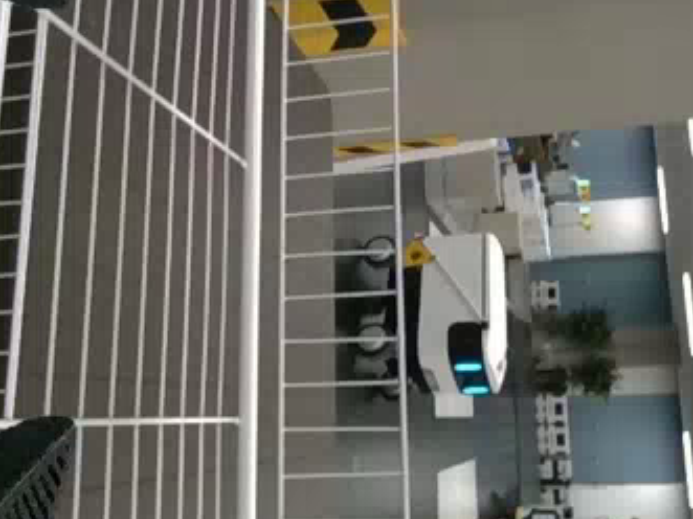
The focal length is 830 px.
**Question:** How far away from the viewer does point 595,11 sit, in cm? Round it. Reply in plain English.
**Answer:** Point 595,11 sits about 161cm away.

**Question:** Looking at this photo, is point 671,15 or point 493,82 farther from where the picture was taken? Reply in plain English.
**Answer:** Point 493,82, it's more distant.

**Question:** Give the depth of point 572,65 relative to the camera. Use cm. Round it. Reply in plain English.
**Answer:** The camera is 186cm from point 572,65.

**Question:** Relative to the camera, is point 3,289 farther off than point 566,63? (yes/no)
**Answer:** no

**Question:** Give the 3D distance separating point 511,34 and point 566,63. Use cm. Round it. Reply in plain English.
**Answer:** About 21cm, straight-line.

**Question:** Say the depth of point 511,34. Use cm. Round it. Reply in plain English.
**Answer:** Depth: 170cm.

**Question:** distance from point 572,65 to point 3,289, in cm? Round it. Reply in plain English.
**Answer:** Estimated: 154cm.

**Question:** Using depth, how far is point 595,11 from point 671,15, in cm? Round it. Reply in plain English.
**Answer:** Around 16cm, point to point.

